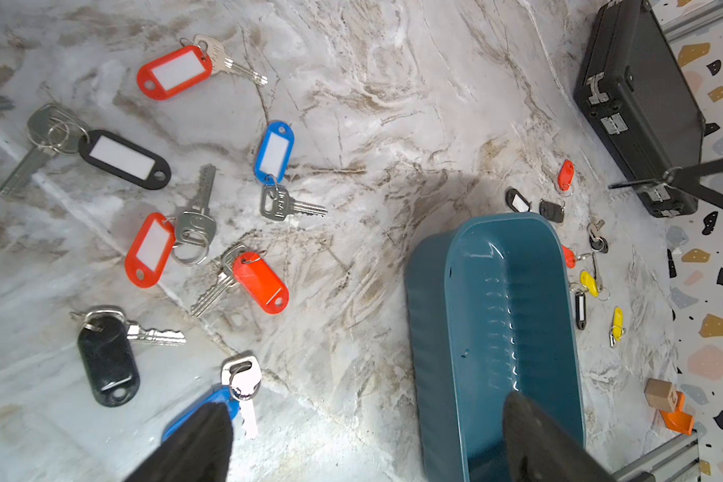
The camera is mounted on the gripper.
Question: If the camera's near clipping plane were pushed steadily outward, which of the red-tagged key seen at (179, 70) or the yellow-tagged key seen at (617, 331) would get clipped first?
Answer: the red-tagged key

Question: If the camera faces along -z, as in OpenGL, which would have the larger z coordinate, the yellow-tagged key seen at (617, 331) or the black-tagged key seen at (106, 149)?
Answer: the black-tagged key

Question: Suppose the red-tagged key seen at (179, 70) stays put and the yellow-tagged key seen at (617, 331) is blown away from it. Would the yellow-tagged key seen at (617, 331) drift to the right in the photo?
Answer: yes

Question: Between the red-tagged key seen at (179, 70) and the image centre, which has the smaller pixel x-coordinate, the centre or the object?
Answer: the object

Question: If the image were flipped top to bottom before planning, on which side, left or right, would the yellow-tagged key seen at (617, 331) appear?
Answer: right

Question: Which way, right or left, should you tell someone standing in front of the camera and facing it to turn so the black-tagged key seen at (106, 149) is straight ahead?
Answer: right

